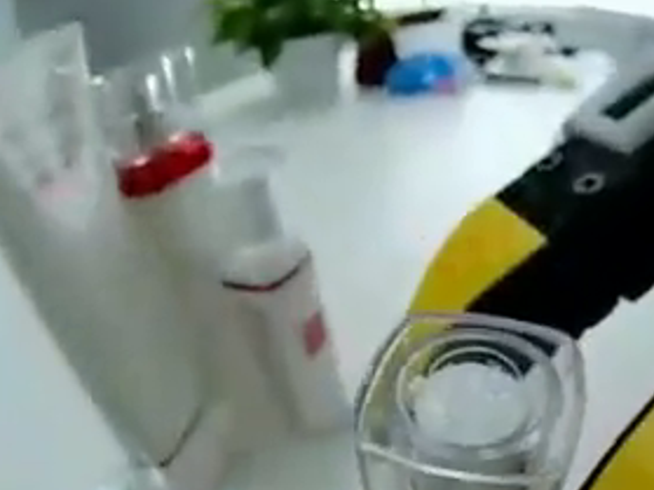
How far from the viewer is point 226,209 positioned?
0.535 feet

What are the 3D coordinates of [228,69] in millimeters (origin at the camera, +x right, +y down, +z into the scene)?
(-538, -930, 2463)

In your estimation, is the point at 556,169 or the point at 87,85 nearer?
the point at 556,169

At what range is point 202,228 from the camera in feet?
0.554

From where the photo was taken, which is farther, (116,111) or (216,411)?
(216,411)

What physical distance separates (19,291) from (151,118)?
393mm

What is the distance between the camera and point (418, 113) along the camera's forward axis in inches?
28.04

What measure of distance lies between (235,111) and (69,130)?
93.2cm

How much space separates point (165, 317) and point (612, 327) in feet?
0.724

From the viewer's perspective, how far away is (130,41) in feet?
8.259

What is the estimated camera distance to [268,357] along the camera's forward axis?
0.184m

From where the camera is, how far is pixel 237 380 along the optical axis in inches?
7.46

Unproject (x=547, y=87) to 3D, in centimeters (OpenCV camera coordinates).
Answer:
(38.6, -31.6, 84.3)

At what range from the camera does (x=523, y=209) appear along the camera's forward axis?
0.276ft

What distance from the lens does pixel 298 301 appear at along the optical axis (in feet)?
0.575

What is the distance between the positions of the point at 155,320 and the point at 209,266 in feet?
0.086

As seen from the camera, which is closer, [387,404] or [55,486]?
[387,404]
